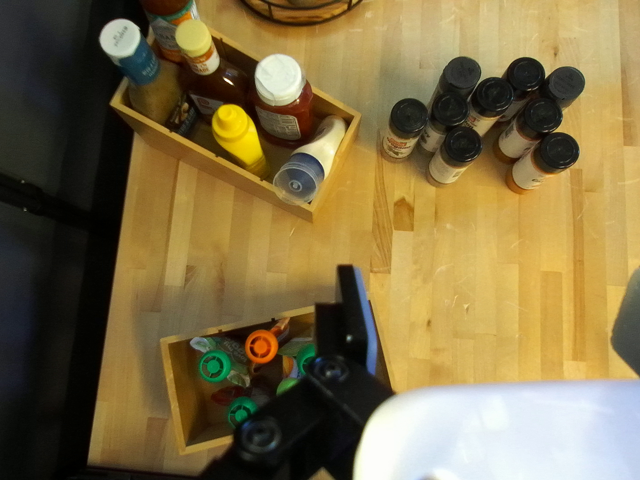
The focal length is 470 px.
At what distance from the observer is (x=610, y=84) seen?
2.247 feet

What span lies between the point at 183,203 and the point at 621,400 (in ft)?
2.071

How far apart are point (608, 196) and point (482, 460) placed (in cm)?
69.7

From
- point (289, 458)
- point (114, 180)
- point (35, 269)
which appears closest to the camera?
point (289, 458)

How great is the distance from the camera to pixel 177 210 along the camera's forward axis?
655mm

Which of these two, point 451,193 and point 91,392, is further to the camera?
point 91,392

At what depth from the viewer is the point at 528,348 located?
0.617 meters

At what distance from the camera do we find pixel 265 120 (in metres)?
0.574

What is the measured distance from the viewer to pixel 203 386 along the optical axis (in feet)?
1.863

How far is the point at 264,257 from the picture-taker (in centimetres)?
64.2

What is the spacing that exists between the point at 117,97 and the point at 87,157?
35.0 centimetres

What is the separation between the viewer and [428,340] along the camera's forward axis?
0.620m

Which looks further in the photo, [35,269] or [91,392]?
[91,392]

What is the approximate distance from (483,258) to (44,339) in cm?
67.7

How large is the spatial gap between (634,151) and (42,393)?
94.9cm

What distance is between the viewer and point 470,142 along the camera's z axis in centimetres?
55.7

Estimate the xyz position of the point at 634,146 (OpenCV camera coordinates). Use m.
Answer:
(0.430, -0.128, 0.668)

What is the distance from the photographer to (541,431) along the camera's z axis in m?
0.074

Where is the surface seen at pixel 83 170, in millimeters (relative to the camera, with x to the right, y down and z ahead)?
(-428, -127, 830)

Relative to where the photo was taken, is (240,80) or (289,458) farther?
(240,80)

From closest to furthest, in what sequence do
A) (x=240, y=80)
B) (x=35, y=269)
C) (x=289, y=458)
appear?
1. (x=289, y=458)
2. (x=240, y=80)
3. (x=35, y=269)

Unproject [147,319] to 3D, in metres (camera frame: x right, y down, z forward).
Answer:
(-0.236, 0.109, 0.627)

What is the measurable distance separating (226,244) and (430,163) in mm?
298
